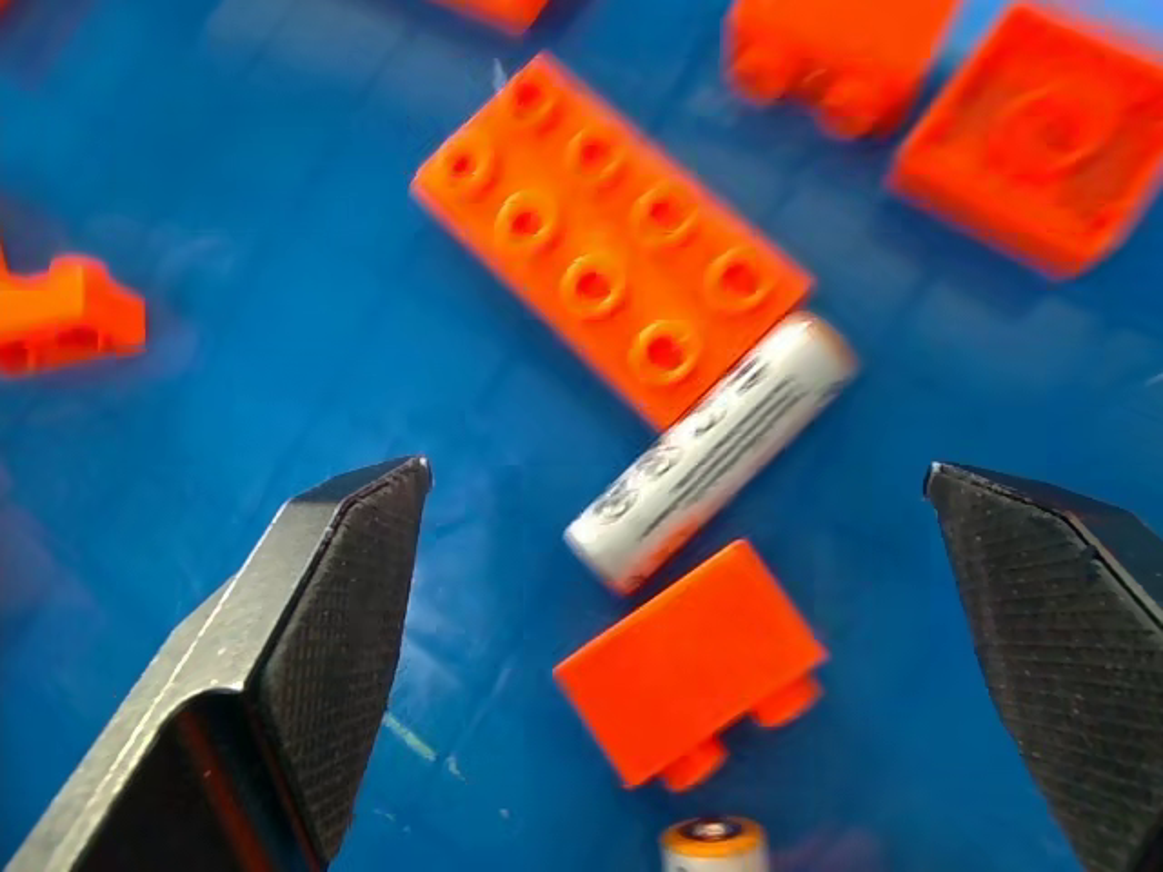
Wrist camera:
Input: What's the z-distance of the silver battery from the camera in inches? Answer in a sentence.
Output: The camera is 4.4 in from the silver battery.
Input: how wide would u say the silver battery is
Answer in inches. Answer in a sentence.
Output: That'd be about 0.6 in.
Input: So how long's the silver battery in inches? Tell me briefly.
Output: Around 2.1 in, longest side.
